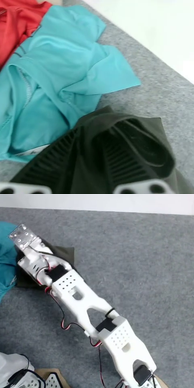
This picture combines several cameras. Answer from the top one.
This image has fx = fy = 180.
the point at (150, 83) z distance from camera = 31 cm
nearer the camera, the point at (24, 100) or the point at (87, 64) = the point at (24, 100)
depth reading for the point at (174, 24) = 32 cm
